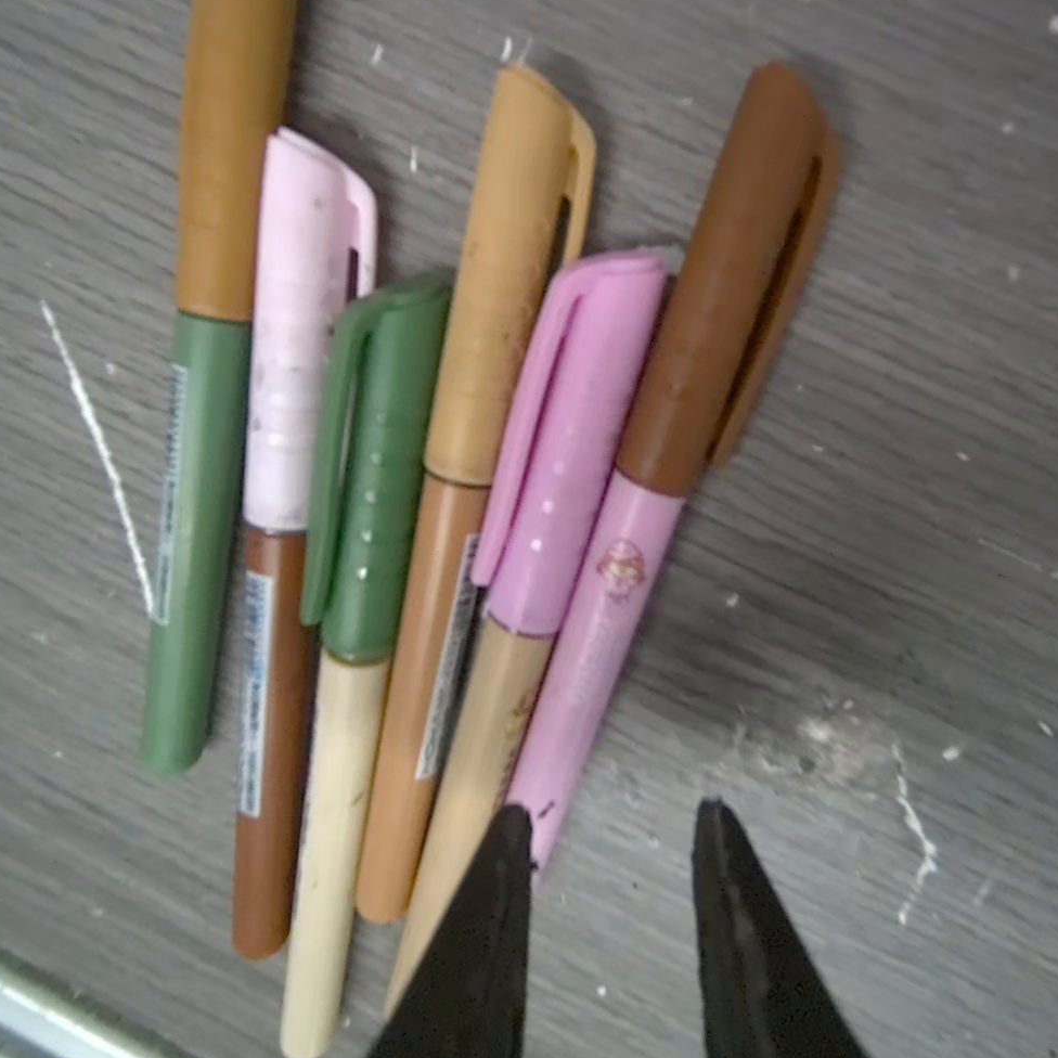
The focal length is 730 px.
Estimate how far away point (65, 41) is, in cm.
12.3
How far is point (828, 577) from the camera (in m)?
0.12
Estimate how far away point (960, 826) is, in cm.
12.3
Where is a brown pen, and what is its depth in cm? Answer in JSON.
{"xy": [538, 157], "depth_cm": 10.5}
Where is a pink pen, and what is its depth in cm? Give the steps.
Location: (313, 270)
Endpoints: (273, 952), (322, 148)
Size in the image = √((322 − 273)² + (952 − 148)²) = 805 px
Physical size ≈ 13.5 cm
Distance = focal length × physical size / size in the image = 730 × 13.5 / 805 = 12.2 cm
